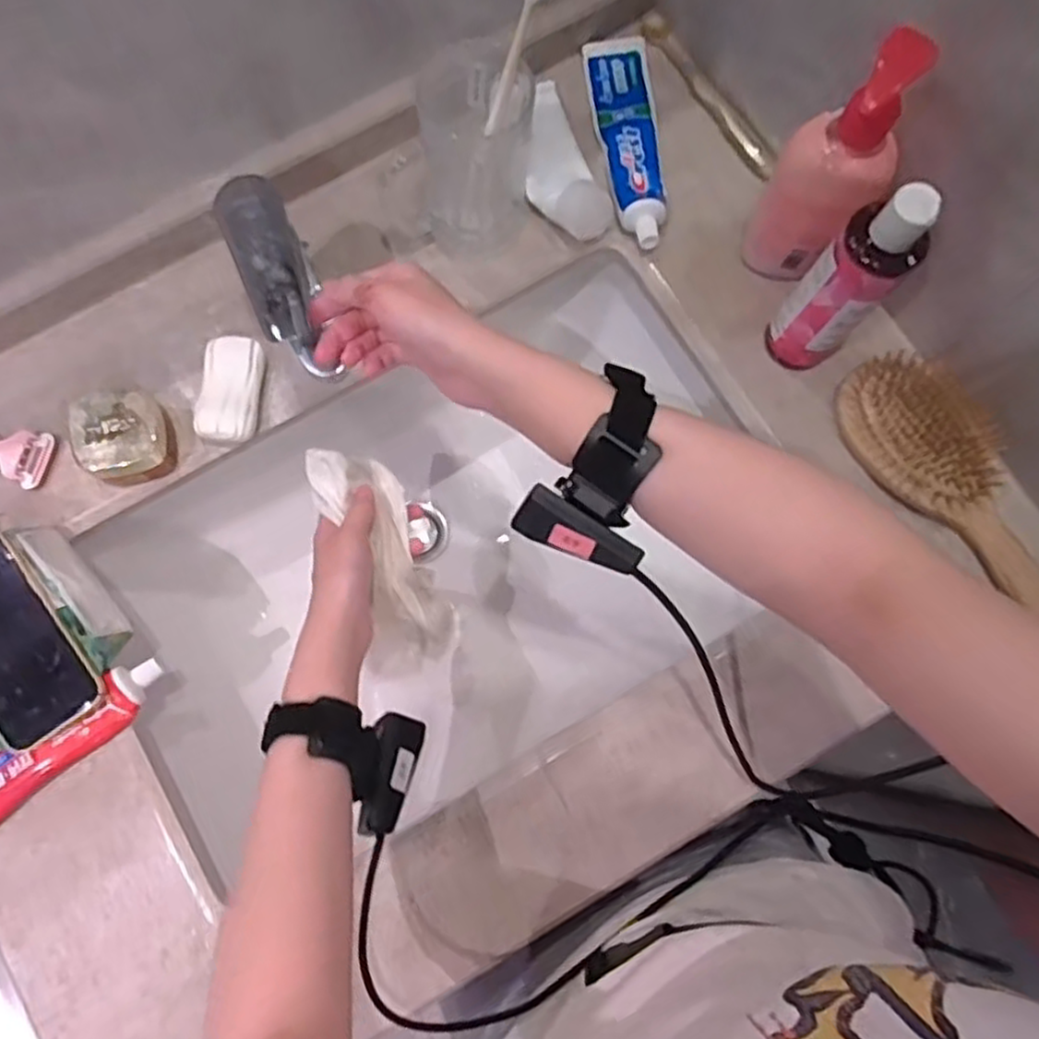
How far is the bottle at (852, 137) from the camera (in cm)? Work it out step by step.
Endpoints: (937, 56), (742, 261)
Actual size: about 19.1 cm
Size in the image = sqrt((937 - 742)^2 + (261 - 56)^2) = 283 px
Focal length: about 730 px
Depth = focal length * actual size / size in the image = 730 * 19.1 / 283 = 49.3 cm
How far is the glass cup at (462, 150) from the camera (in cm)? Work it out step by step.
Endpoints: (474, 39), (474, 255)
Actual size: about 15.8 cm
Size in the image = 255 - 39 = 216 px
Depth = focal length * actual size / size in the image = 730 * 15.8 / 216 = 53.4 cm
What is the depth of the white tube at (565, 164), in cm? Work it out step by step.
Endpoints: (536, 85), (606, 231)
Actual size: about 13.0 cm
Size in the image = sqrt((606 - 536)^2 + (231 - 85)^2) = 162 px
Depth = focal length * actual size / size in the image = 730 * 13.0 / 162 = 58.6 cm
